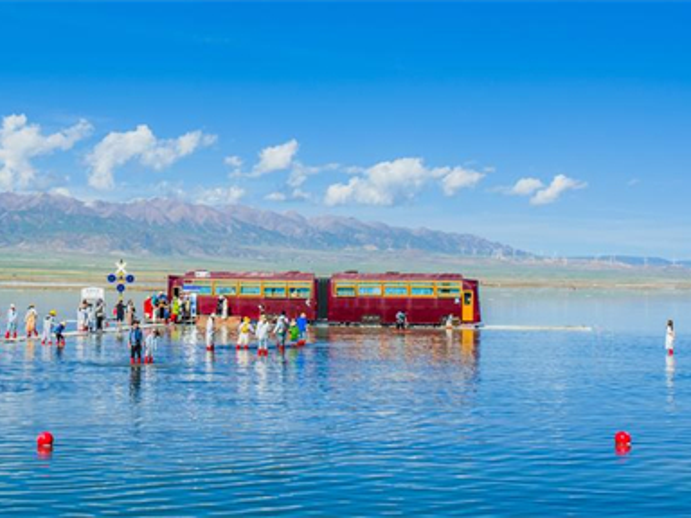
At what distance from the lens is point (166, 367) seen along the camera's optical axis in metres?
43.6

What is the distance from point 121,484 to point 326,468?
14.5ft

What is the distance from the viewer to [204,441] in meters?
25.9

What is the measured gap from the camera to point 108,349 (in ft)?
171

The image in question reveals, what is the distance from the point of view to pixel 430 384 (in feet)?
130

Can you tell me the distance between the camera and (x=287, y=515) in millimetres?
18937

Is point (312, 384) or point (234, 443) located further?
point (312, 384)

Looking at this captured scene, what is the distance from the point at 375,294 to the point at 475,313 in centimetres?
659

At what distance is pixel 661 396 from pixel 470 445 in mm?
13158

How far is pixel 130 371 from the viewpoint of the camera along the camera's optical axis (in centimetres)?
4168

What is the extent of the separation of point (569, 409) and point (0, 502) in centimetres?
1916

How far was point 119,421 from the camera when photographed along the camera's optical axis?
28553 millimetres

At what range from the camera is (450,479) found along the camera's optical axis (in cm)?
2230

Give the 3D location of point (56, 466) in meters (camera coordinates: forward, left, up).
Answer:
(22.20, 5.66, -4.10)

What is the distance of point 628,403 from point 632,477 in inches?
491

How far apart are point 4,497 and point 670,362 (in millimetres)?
38606

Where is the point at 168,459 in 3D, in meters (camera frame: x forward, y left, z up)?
(23.41, 3.63, -4.12)

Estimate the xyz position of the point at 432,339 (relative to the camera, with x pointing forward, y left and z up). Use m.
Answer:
(63.84, -4.71, -4.37)

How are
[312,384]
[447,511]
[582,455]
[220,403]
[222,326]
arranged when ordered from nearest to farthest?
[447,511]
[582,455]
[220,403]
[312,384]
[222,326]

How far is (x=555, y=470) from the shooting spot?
2365 cm

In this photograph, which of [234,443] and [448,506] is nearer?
[448,506]

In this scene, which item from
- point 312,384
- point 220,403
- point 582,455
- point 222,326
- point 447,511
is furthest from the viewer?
point 222,326

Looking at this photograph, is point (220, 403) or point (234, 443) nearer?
point (234, 443)
